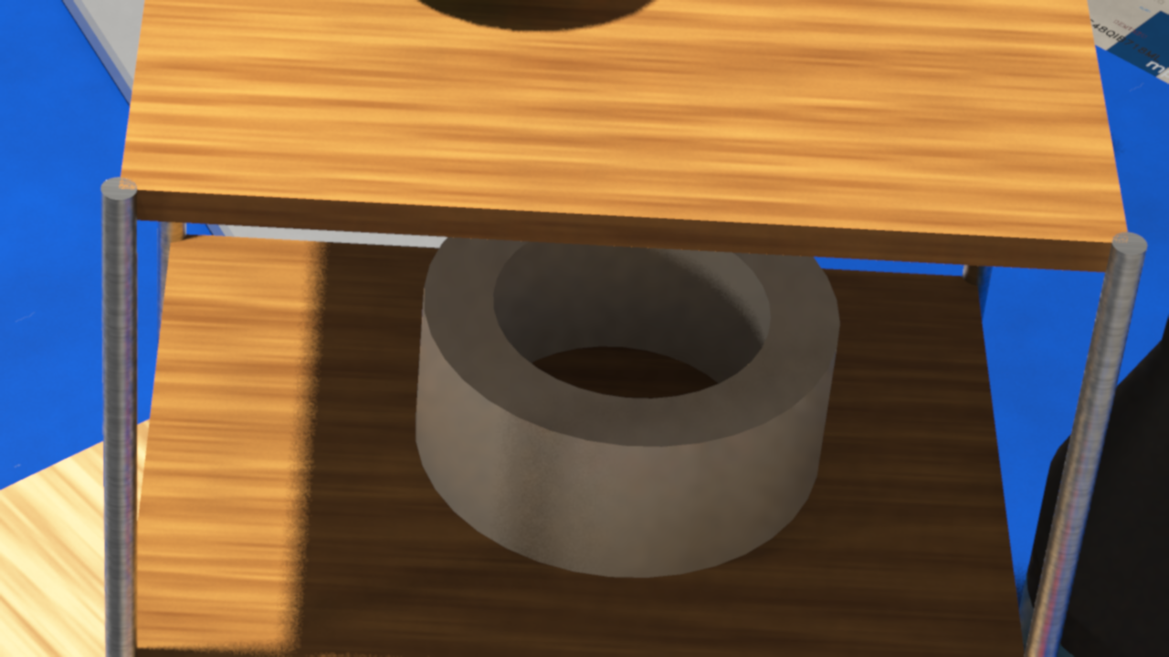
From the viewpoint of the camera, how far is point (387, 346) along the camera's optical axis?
3.648ft

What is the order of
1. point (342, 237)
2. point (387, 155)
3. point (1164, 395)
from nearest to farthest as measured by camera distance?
1. point (387, 155)
2. point (1164, 395)
3. point (342, 237)

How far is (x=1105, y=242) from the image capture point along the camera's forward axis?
92.0 centimetres

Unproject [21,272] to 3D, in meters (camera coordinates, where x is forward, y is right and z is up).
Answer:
(1.382, -0.200, 0.020)

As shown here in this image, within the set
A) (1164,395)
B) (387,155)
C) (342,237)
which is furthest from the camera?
(342,237)

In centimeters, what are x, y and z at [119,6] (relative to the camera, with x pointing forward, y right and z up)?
(148.5, -17.8, 12.3)

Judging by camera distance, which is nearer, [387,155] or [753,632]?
[387,155]

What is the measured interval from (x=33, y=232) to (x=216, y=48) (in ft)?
1.51

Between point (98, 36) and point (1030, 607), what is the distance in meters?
0.54

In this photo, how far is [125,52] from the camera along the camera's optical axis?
1.46 metres

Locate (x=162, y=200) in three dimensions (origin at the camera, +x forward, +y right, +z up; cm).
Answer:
(91.1, -9.9, 3.0)

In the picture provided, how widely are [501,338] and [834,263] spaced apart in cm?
39.3

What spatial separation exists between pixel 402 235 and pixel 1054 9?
446 mm

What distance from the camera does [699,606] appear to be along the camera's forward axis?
1.04 m

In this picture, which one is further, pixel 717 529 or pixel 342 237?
pixel 342 237

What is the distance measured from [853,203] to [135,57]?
1.934ft

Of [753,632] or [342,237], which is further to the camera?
[342,237]

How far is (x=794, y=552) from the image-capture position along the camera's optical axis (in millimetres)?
1060

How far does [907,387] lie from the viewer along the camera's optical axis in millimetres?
1115

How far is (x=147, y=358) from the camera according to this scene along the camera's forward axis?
135.3 centimetres

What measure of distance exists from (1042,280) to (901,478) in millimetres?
350

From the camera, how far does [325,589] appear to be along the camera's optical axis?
40.77 inches

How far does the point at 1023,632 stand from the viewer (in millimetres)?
1085
